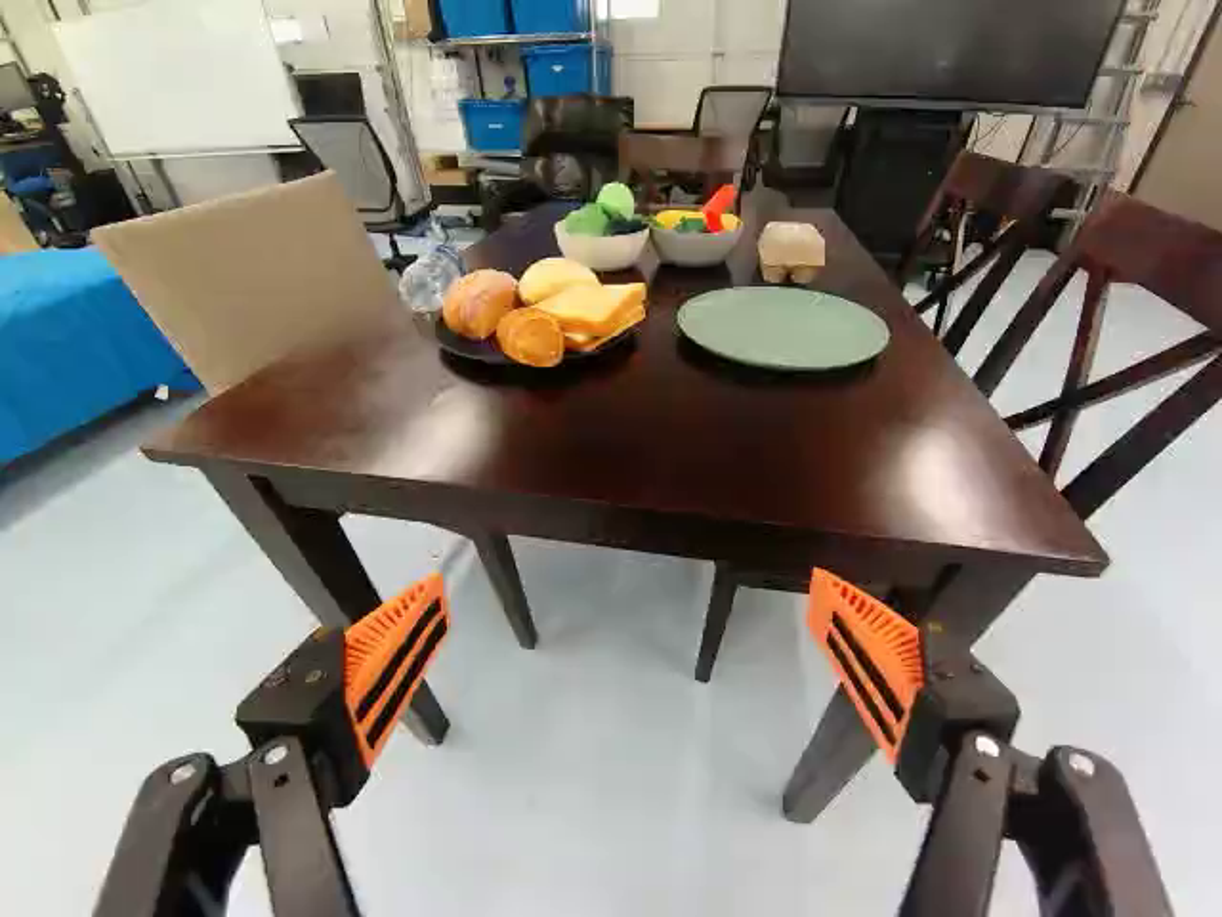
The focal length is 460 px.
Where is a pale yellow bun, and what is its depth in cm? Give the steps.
Pixel: (558, 279)
Endpoints: (518, 288), (586, 267)
Span in the image = √((586 − 518)² + (288 − 267)²) = 71 px
Physical span ≈ 9.8 cm
Depth = focal length × physical span / span in the image = 460 × 9.8 / 71 = 63.5 cm
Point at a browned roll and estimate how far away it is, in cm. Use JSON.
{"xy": [480, 302], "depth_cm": 54.6}
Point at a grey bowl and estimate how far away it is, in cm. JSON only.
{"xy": [695, 249], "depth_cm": 75.3}
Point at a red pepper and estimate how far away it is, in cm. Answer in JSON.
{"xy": [718, 205], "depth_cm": 80.9}
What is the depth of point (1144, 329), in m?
2.302
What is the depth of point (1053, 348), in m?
2.095
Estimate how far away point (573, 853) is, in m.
0.714
